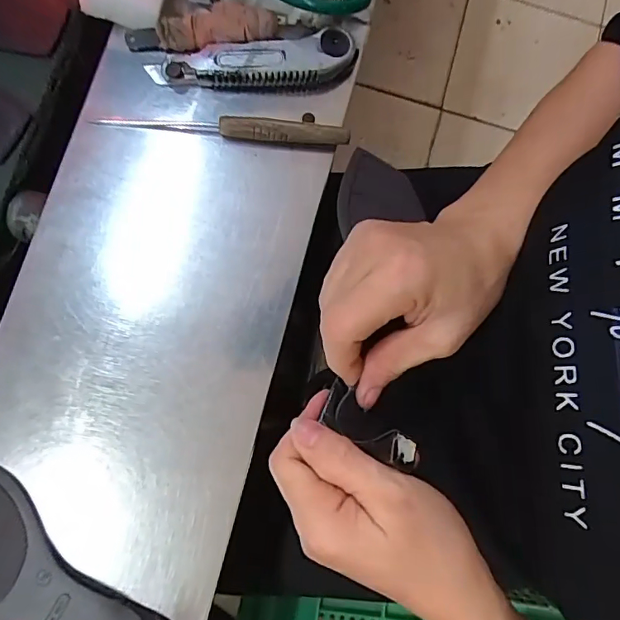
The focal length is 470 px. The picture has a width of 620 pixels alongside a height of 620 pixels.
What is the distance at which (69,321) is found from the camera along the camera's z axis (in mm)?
343

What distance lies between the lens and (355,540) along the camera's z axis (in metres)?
0.22

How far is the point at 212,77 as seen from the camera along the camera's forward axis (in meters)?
0.37

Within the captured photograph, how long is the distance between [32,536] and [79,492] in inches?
1.47

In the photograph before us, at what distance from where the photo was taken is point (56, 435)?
1.092 feet

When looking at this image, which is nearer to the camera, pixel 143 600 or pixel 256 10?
pixel 143 600

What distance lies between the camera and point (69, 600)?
315 mm

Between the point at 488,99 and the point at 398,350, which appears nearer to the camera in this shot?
the point at 398,350

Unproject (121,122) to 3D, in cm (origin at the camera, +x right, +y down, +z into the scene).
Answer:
(-14.9, -14.9, 36.9)

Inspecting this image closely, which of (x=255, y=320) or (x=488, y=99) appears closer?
(x=255, y=320)

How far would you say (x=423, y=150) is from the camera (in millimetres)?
1260

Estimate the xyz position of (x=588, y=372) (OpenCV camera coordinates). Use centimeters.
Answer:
(11.6, 2.6, 19.5)

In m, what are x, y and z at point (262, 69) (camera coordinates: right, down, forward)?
(-0.037, -0.189, 0.360)

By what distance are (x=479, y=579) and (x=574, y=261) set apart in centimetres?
15.2

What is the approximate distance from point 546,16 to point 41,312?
1.47 metres

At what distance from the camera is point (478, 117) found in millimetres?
1246

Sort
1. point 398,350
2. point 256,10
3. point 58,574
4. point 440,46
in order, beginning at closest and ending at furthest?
point 398,350, point 58,574, point 256,10, point 440,46

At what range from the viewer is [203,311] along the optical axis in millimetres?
353

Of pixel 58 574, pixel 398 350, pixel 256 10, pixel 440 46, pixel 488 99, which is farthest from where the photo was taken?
pixel 440 46

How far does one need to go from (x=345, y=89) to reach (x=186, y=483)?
1.099 feet

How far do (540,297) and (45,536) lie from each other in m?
0.34

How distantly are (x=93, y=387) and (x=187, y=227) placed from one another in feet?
0.44

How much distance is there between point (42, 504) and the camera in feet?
1.07
